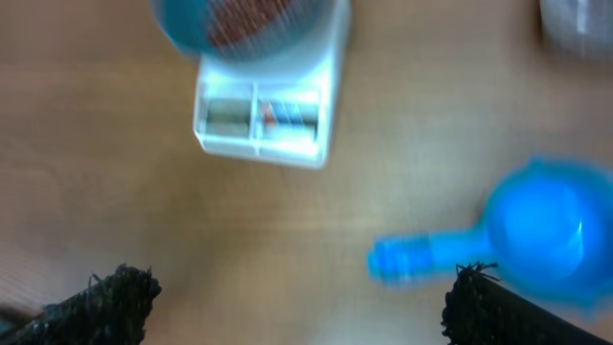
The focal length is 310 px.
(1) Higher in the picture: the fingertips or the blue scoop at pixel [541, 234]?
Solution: In the picture, the blue scoop at pixel [541, 234] appears higher than the fingertips.
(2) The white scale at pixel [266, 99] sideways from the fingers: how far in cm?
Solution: 4.0 cm left or so.
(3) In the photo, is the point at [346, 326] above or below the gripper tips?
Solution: In the photo, the point at [346, 326] is below the gripper tips.
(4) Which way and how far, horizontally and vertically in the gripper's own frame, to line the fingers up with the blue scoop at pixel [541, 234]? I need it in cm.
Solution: It's 17.1 cm right and 6.3 cm down in the gripper's frame.
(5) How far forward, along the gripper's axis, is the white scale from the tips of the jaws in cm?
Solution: About 24.8 cm.
